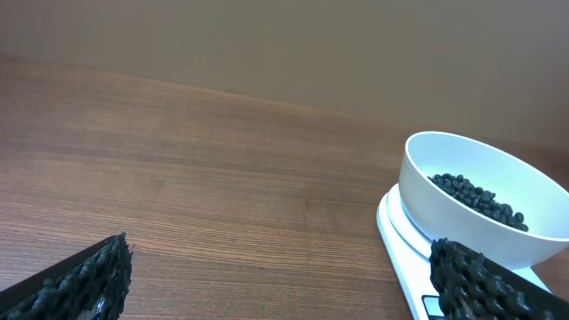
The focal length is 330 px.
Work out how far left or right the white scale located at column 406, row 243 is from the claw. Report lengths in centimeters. right: 11.8
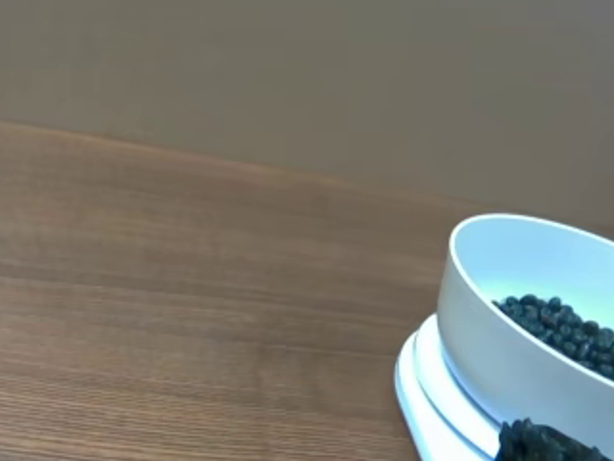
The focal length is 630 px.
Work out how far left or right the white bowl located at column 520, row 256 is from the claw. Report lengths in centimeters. right: 18.5
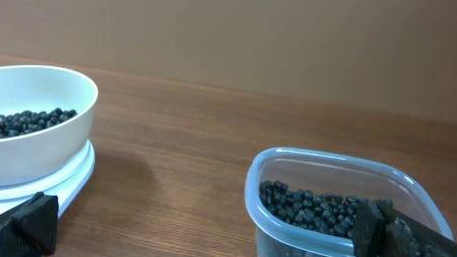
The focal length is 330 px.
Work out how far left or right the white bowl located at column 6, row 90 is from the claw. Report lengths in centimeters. left: 24.0
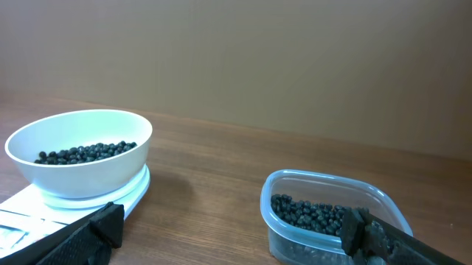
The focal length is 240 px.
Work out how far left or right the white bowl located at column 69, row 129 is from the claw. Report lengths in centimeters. left: 25.6
